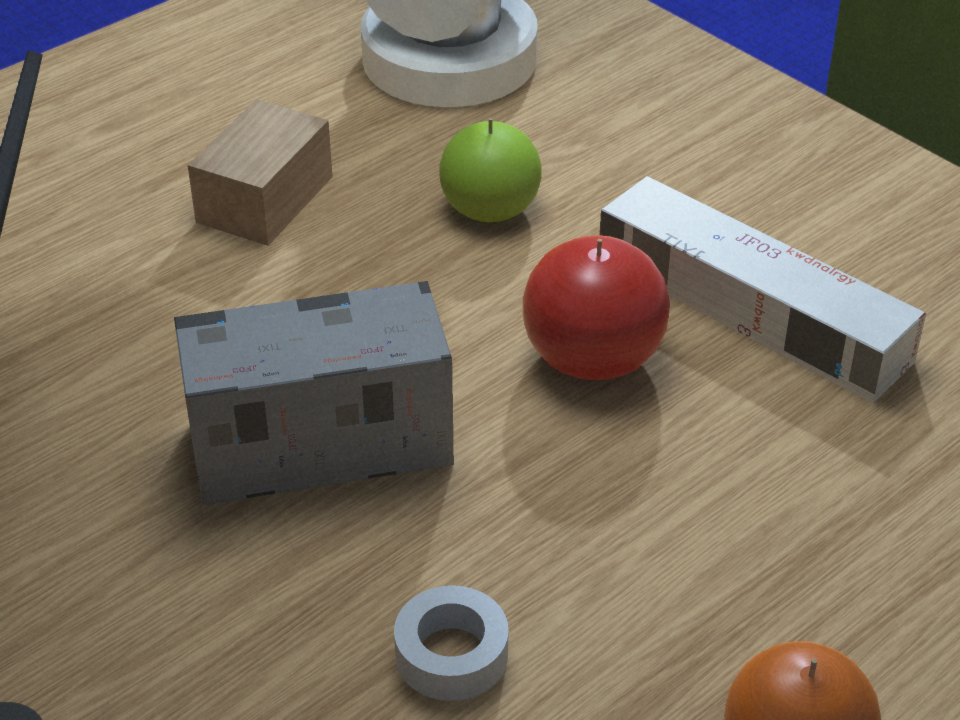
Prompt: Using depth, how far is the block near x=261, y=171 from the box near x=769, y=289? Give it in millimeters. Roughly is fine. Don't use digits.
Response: Three hundred fourteen millimetres

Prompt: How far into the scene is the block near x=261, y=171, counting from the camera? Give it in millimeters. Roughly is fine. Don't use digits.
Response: One thousand forty-three millimetres

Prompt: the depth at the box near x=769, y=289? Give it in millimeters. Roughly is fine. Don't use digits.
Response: Nine hundred sixty-nine millimetres

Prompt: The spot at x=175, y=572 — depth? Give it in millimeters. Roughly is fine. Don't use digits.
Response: Eight hundred sixty-five millimetres

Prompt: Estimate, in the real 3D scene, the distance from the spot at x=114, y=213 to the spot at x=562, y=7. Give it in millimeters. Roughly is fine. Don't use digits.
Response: Three hundred eighty-four millimetres

